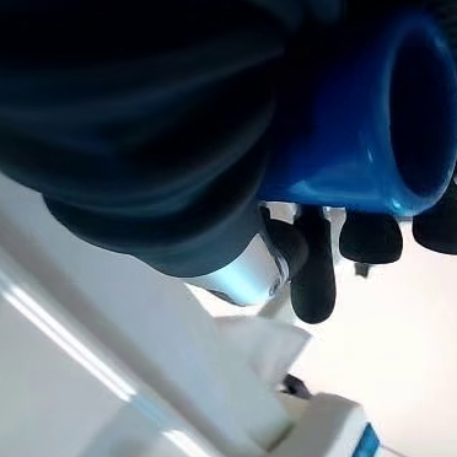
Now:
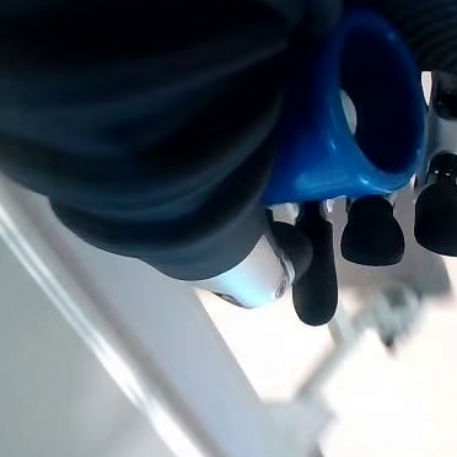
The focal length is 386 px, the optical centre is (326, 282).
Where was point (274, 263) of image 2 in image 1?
on the gripper
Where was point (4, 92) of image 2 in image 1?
on the gripper
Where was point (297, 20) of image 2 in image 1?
on the gripper
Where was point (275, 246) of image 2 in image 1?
on the gripper
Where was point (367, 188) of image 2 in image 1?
on the gripper
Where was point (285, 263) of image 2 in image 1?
on the gripper
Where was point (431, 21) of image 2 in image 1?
on the gripper
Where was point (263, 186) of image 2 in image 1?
on the gripper
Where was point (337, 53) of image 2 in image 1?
on the gripper
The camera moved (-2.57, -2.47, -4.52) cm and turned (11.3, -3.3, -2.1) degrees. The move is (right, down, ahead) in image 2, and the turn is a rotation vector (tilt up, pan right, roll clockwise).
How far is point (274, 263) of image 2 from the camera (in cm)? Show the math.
Same point in image 1: it moves with the camera, so can't triangulate
Depth by eye ≈ 10.3 cm
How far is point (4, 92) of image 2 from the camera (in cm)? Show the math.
Same point in image 1: it moves with the camera, so can't triangulate
Depth by eye ≈ 4.3 cm
